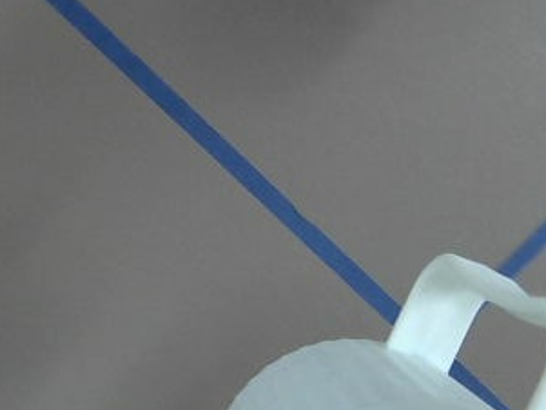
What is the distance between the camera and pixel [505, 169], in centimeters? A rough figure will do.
Around 41cm.
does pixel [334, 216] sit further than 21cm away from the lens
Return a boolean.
true
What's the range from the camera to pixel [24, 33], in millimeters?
Depth: 370mm.
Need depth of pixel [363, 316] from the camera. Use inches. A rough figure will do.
Depth: 16in.
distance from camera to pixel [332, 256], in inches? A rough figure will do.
Its depth is about 16in.
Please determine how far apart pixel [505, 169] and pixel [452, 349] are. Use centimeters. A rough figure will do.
About 19cm.
